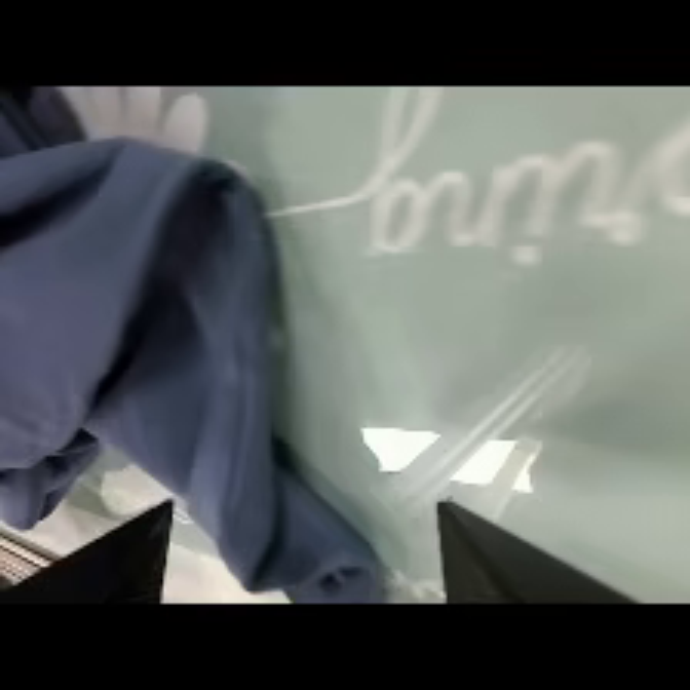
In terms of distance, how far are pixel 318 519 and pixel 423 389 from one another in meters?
0.07

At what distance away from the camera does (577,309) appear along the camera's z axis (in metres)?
0.15

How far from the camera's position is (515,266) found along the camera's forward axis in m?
0.15

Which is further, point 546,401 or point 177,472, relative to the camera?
point 177,472

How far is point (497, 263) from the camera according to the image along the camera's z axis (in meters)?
0.15

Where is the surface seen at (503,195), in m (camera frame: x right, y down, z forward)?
(0.042, -0.039, 0.146)

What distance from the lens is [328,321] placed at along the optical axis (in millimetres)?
199

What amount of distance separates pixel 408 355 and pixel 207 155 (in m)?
0.08

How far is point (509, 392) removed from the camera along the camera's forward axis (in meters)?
0.17

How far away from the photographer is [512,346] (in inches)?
6.38

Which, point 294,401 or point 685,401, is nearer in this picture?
point 685,401

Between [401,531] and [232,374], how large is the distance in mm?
72

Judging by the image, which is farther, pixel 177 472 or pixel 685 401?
pixel 177 472

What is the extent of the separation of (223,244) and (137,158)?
3.3 centimetres

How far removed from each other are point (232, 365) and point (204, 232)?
3.9cm

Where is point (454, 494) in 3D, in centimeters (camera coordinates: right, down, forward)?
(4.3, 3.1, 19.8)

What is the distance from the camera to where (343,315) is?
0.635 ft

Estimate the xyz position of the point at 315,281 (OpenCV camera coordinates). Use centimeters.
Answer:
(0.4, -2.8, 19.5)

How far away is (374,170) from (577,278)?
0.173 ft

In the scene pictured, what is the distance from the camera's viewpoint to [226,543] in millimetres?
223

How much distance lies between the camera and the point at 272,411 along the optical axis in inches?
9.30
